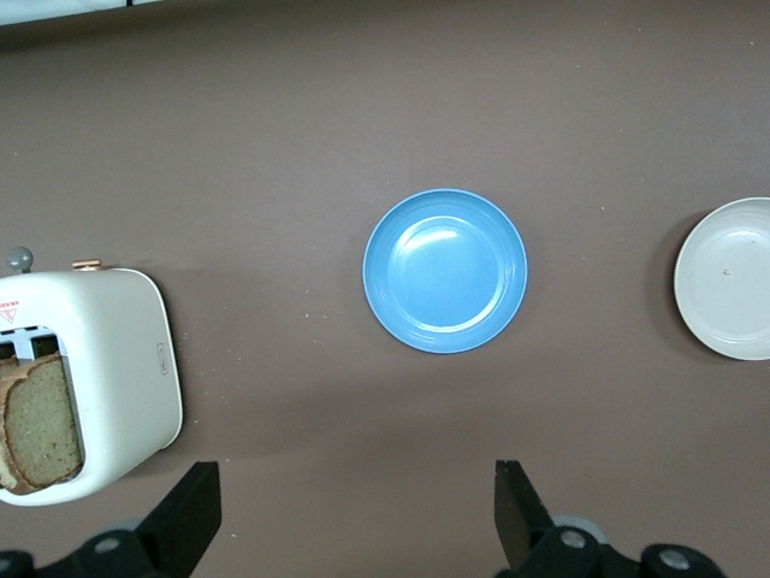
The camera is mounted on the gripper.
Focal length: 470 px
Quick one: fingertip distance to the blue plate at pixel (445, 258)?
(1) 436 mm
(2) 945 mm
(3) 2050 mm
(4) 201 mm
(1) 436 mm
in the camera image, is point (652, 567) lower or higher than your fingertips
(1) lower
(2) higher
(1) lower
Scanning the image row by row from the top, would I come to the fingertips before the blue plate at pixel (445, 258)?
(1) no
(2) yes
(1) no
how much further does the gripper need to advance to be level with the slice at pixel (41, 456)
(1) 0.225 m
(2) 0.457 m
(1) 0.225 m
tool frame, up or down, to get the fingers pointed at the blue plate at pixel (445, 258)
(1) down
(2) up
(2) up
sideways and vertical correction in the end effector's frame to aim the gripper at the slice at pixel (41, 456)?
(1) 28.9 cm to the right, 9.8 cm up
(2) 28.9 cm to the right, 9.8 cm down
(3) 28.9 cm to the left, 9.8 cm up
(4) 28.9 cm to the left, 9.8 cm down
(4) 28.9 cm to the left, 9.8 cm down
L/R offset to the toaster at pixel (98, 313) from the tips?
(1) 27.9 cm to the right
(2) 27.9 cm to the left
(2) 27.9 cm to the left
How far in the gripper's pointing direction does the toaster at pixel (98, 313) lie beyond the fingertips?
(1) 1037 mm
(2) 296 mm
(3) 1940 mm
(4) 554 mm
(2) 296 mm
